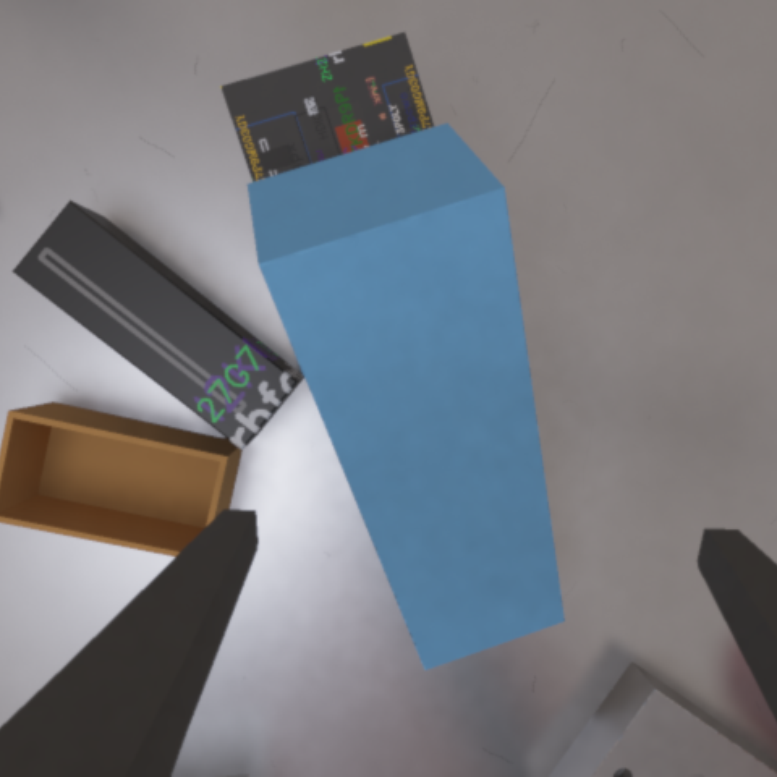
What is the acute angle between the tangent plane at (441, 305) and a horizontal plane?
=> Approximately 35°.
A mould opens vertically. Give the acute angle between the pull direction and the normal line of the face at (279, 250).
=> Approximately 54°.
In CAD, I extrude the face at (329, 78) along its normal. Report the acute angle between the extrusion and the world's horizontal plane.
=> Approximately 90°.
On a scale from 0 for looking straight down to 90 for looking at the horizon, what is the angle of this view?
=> Approximately 4°.
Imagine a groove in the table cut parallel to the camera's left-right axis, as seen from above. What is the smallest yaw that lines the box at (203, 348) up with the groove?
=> Approximately 39°.
